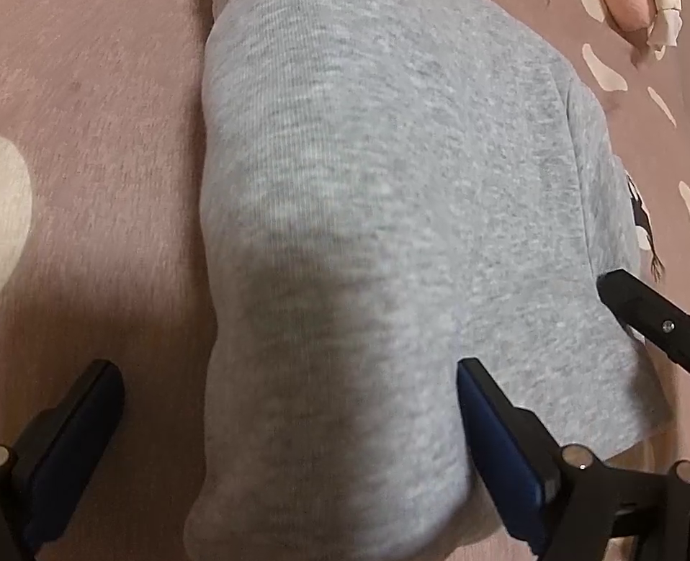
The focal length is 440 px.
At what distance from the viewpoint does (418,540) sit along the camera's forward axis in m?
0.074

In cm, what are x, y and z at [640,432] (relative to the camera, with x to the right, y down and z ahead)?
(12.8, 6.6, 15.0)

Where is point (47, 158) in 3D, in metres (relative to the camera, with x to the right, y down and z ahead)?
(-0.094, -0.038, 0.114)

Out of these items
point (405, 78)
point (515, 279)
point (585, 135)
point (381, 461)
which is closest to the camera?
point (381, 461)

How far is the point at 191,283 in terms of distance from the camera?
4.95 inches

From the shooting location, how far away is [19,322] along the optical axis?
98 millimetres

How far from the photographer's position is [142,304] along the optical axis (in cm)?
11.7

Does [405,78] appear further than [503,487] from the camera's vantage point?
Yes

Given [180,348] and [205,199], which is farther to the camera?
[180,348]

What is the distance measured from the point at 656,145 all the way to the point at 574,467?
465 millimetres

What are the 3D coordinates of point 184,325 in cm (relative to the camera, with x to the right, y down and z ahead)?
(-4.6, 1.4, 12.0)

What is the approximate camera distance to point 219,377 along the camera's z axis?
0.080 meters

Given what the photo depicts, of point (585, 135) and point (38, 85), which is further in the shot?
point (585, 135)

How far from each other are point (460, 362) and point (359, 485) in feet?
0.149

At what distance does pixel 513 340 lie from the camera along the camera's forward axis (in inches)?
5.34

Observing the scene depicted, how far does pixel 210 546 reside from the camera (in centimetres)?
7.0

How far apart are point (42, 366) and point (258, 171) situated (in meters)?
0.080

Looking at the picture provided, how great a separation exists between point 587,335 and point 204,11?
213 millimetres

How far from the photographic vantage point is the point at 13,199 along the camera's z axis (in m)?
0.105

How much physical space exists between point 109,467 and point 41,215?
77mm

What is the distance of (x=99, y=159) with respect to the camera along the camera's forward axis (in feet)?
0.402

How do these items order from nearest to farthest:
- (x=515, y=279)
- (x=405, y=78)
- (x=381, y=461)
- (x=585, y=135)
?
(x=381, y=461), (x=405, y=78), (x=515, y=279), (x=585, y=135)

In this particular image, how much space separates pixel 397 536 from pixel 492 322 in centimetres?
8.1
